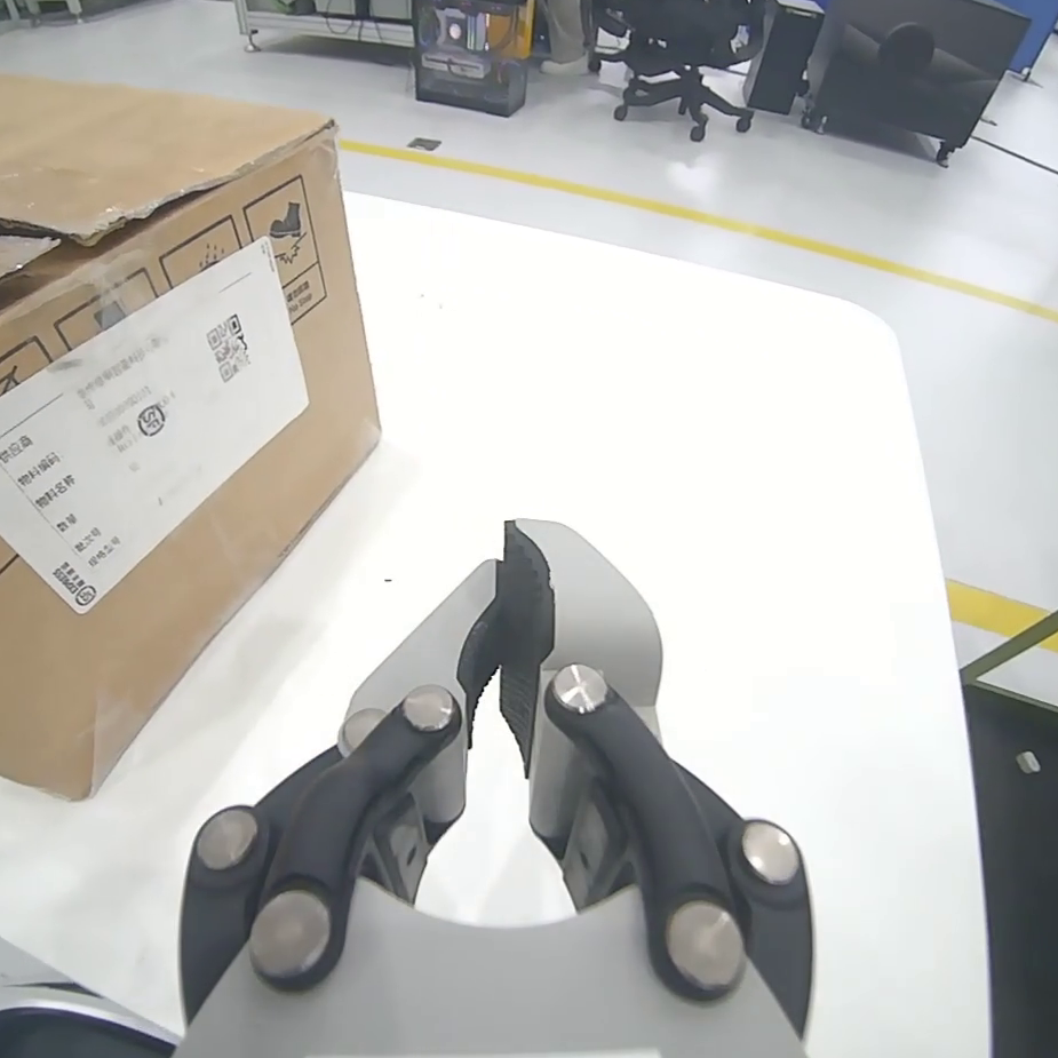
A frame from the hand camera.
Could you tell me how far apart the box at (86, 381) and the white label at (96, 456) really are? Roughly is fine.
~2 cm
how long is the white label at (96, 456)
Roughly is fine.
~13 cm
